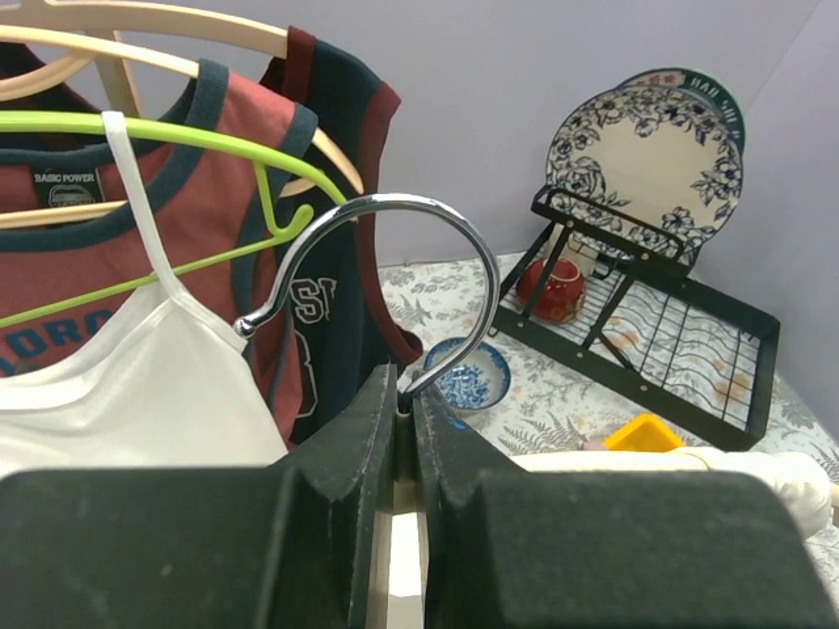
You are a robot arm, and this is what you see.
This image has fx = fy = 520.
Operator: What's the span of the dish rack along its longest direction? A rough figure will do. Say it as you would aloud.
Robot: Forty-two centimetres.
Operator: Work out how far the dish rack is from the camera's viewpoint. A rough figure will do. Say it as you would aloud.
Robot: Eighty-three centimetres.
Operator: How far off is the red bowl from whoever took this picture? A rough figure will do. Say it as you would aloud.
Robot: Seventy-nine centimetres.
